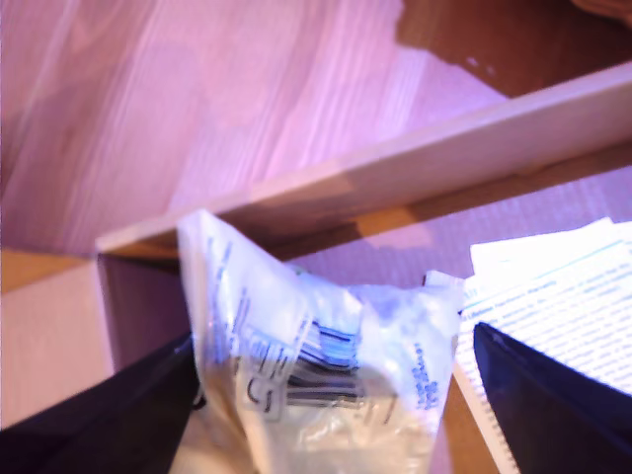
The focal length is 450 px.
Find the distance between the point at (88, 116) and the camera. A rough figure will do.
It's 23 cm away.
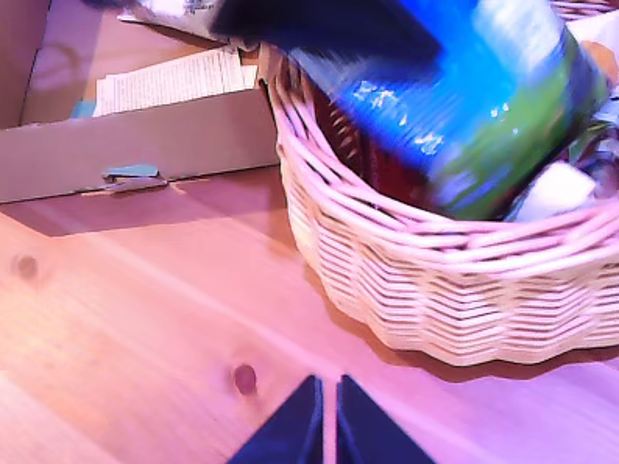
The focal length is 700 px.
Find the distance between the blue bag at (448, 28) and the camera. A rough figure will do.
It's 24 cm away.
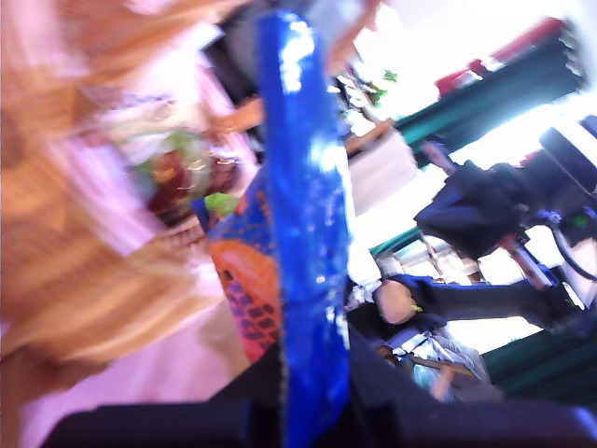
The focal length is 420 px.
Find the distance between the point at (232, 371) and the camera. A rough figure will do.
It's 39 cm away.
